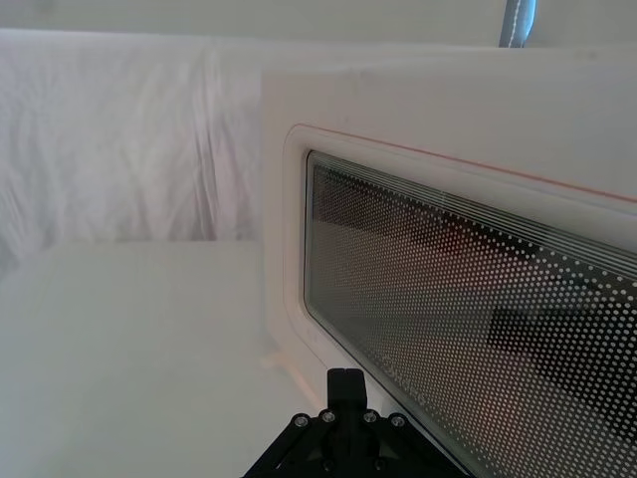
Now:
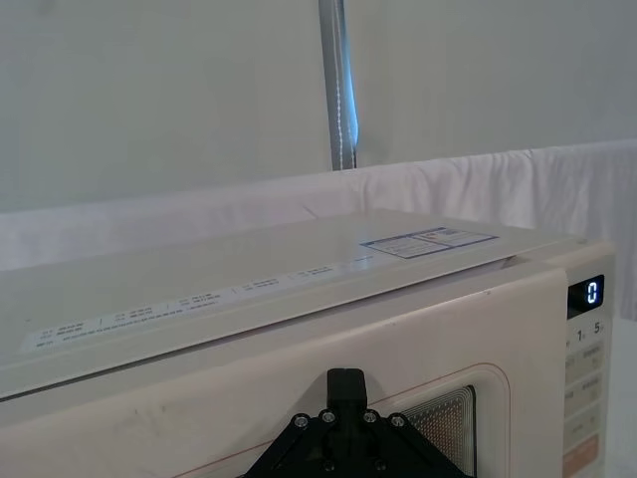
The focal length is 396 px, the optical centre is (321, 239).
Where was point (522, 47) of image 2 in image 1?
out of view
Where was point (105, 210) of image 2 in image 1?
[325, 46]
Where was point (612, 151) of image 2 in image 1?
out of view
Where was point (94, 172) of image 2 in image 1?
[300, 30]
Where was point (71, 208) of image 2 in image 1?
[303, 41]
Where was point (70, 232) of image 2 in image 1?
[301, 58]
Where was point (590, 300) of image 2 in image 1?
out of view
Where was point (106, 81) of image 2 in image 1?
out of view
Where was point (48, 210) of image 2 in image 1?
[288, 40]
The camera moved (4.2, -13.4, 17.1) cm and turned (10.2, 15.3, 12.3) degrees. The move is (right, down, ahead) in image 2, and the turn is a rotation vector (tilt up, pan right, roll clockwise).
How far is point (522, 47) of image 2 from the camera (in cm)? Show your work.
Same point in image 1: out of view, so can't triangulate
Estimated depth ~ 97.6 cm
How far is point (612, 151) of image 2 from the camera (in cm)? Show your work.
Same point in image 1: out of view, so can't triangulate
Estimated depth ~ 81.7 cm
